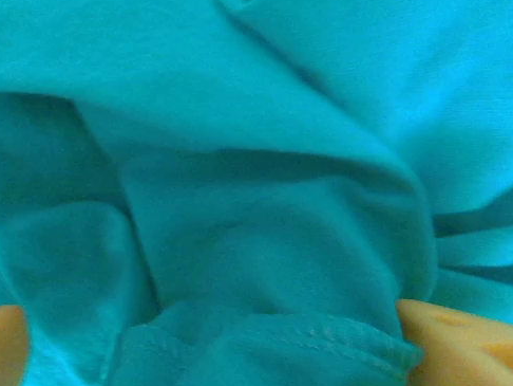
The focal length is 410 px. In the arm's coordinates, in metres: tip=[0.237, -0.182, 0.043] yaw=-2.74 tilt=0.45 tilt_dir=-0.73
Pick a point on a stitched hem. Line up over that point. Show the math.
Stitched hem: pixel (279, 336)
Spot straight below the gripper: (203, 321)
Error right in the picture ≈ 0.017 m
Error up in the picture ≈ 0.006 m (as if seen from straight overhead; perspective puts the point's pixel below the landing spot)
Picture right, in the arm's axes = (cos(yaw), sin(yaw)) = (cos(-2.74), sin(-2.74)) = (-0.920, -0.391)
Picture up, in the arm's axes = (-sin(yaw), cos(yaw)) = (0.391, -0.920)
Move = error right · picture right + error up · picture up = 0.017 · (-0.920, -0.391) + 0.006 · (0.391, -0.920) = (-0.013, -0.012) m
Target = tip + move = (0.237, -0.182) + (-0.013, -0.012) = (0.224, -0.194) m
Distance to move = √((-0.013)² + (-0.012)²) = 0.018 m
Already lined up (within 0.02 m)? 0.018 < 0.02, so yes
